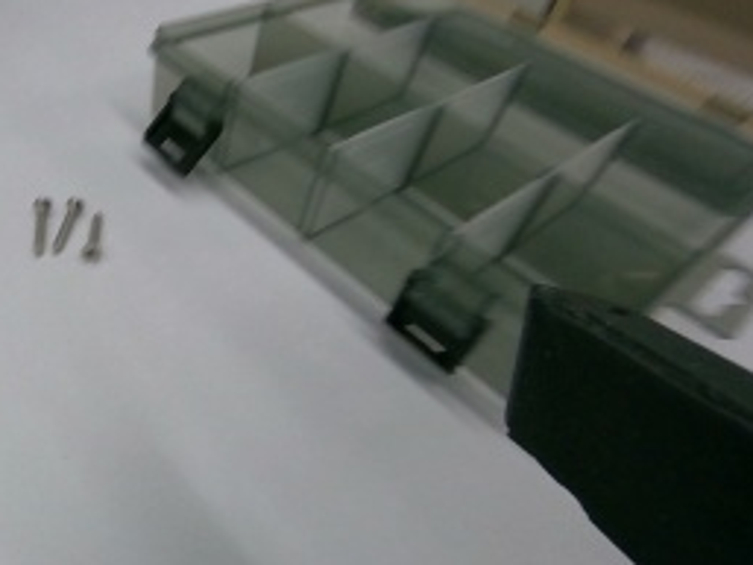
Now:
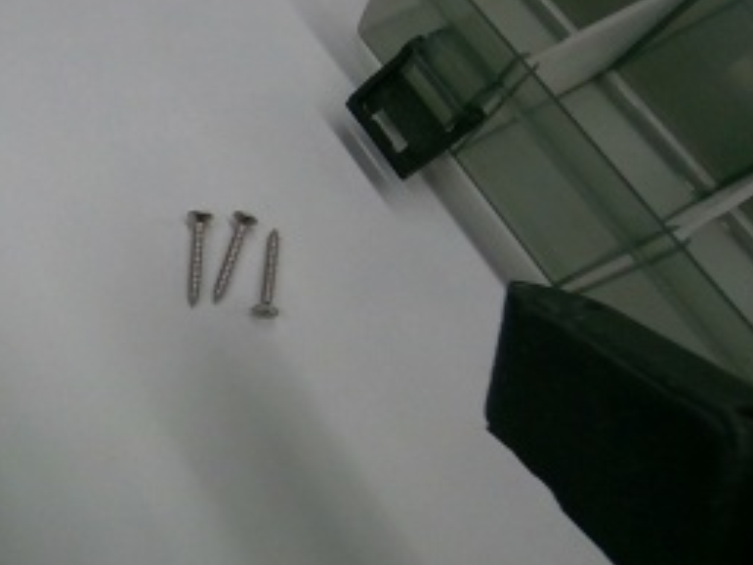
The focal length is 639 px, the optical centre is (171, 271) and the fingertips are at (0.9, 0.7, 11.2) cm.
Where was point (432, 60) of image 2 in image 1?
[186, 102]
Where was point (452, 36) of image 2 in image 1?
[191, 83]
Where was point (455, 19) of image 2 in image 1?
[193, 73]
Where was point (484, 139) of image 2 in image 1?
[250, 162]
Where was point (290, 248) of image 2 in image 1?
[110, 223]
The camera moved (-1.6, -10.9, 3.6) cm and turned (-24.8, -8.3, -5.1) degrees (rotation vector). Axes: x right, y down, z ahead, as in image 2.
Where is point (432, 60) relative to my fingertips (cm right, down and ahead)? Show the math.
Match in image 1: (186, 102)
Lens distortion: small
Without the rotation = (186, 102) rotated by (24.8, 8.3, 5.1) degrees = (331, -258)
Shift in y = -258 - 60 = -318 px
Pixels from centre = -258 - 271 = -529 px
Depth = (focal length * move down - pixels from centre * move ahead) / shift = (639 * (-10.9) - (-529) * 3.6) / (-318) = (-6965.1 - (-1904.4)) / (-318) = -5060.7 / (-318) = 15.9 cm
Right of the camera = (x - centre x) * depth / focal length = (432 - 171) * 15.9 / 639 = 6.5 cm
Down from the camera = (y - centre y) * depth / focal length = (60 - 271) * 15.9 / 639 = -5.3 cm
Offset = (right, down, depth) - fingertips = (6.5, -5.3, 15.9) - (0.9, 0.7, 11.2) = (5.6, -6.0, 4.7) cm
Would the fingertips close on that exact spot? no
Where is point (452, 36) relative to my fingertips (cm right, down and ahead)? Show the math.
Match in image 1: (191, 83)
Lens distortion: small
Without the rotation = (191, 83) rotated by (24.8, 8.3, 5.1) degrees = (342, -288)
Shift in y = -288 - 36 = -324 px
Pixels from centre = -288 - 271 = -559 px
Depth = (focal length * move down - pixels from centre * move ahead) / shift = (639 * (-10.9) - (-559) * 3.6) / (-324) = (-6965.1 - (-2012.4)) / (-324) = -4952.7 / (-324) = 15.3 cm
Right of the camera = (x - centre x) * depth / focal length = (452 - 171) * 15.3 / 639 = 6.7 cm
Down from the camera = (y - centre y) * depth / focal length = (36 - 271) * 15.3 / 639 = -5.6 cm
Offset = (right, down, depth) - fingertips = (6.7, -5.6, 15.3) - (0.9, 0.7, 11.2) = (5.8, -6.3, 4.1) cm
Would the fingertips close on that exact spot? no
